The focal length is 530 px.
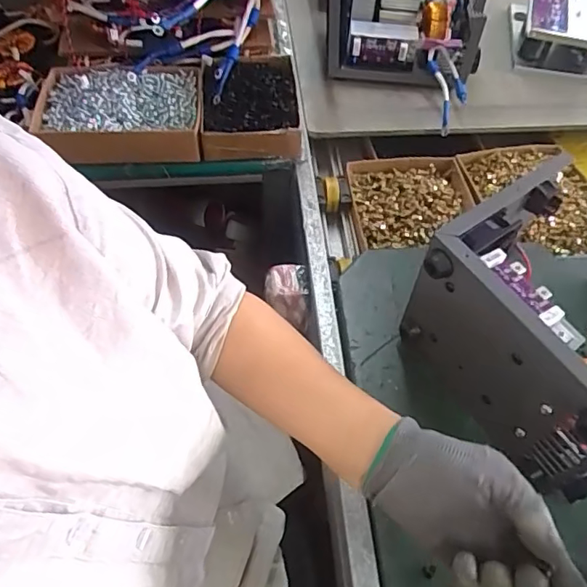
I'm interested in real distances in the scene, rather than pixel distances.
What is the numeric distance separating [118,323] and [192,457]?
0.387 feet

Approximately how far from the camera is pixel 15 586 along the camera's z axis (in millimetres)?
256

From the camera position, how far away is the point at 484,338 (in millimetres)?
446

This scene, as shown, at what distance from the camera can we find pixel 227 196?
1.148 m

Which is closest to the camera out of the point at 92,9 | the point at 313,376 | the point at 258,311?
the point at 313,376

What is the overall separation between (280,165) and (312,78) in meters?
0.225

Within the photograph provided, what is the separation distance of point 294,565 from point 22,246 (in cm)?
46.5

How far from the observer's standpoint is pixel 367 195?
0.740 meters

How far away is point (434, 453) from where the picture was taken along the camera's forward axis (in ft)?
1.144

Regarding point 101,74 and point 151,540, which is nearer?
point 151,540

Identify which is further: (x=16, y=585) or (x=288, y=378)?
(x=288, y=378)

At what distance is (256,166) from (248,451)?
0.369 metres

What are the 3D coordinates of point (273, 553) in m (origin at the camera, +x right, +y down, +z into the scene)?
(-0.020, 0.265, 0.538)

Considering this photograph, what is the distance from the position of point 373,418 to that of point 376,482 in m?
0.044

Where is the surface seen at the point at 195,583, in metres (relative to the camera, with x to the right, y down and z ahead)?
(-0.078, 0.232, 0.423)

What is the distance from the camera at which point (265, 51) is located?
2.543ft

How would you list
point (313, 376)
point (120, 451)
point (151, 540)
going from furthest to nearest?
point (313, 376), point (151, 540), point (120, 451)

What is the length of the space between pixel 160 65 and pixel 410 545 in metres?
0.664

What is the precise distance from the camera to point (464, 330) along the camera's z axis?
0.465 m

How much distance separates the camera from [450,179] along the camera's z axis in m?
0.755

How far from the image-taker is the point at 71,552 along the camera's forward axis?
0.291 metres

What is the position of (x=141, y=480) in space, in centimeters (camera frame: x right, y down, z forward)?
(-9.4, 11.5, 32.6)

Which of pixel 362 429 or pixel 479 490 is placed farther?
pixel 362 429
